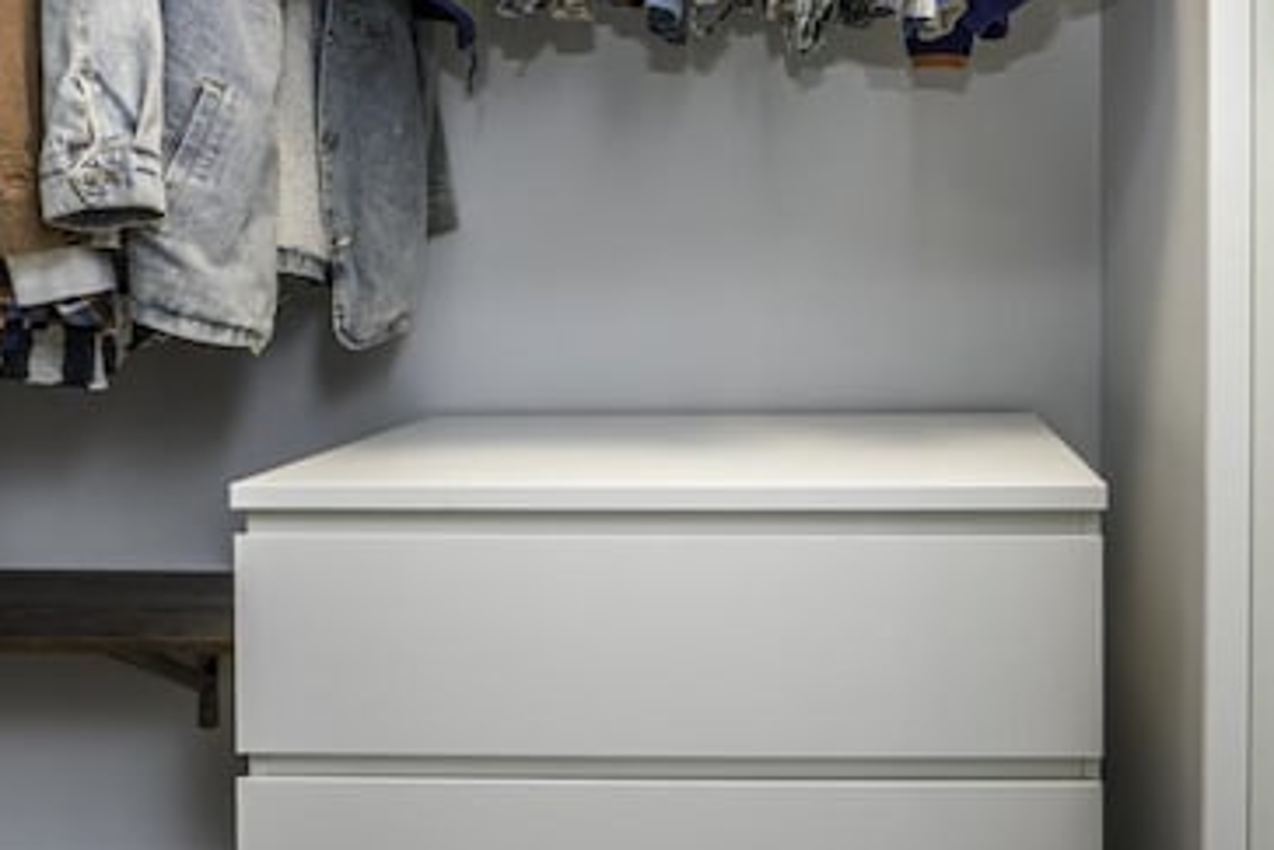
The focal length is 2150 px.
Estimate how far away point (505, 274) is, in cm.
251.4
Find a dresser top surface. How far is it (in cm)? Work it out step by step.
Pixel: (694, 463)
Edge pixels: (239, 484), (1079, 463)
Apparent size = √((1079 - 239)² + (484 - 463)²) = 840 px
Real size ≈ 80.5 cm
Depth = focal length × real size / apparent size = 2150 × 80.5 / 840 = 206.0 cm
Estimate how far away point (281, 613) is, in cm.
197.0
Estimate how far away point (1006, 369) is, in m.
2.472
